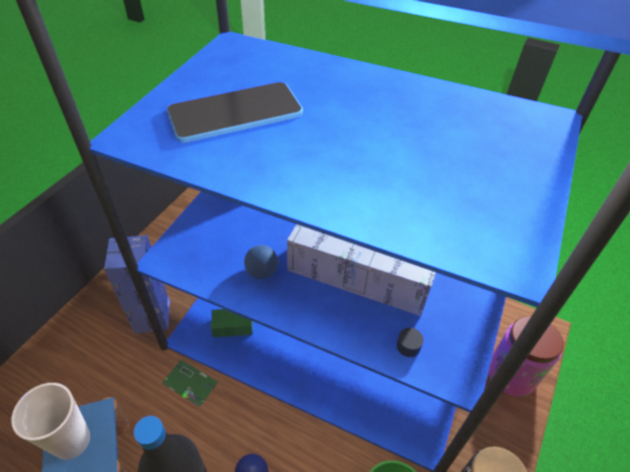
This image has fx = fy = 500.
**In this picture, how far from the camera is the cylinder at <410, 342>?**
651 millimetres.

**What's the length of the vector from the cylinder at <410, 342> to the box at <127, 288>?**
482 millimetres.

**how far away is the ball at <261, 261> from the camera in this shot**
703 millimetres.

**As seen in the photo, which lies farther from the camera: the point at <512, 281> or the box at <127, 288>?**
The box at <127, 288>.

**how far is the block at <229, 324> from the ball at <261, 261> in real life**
260 millimetres.

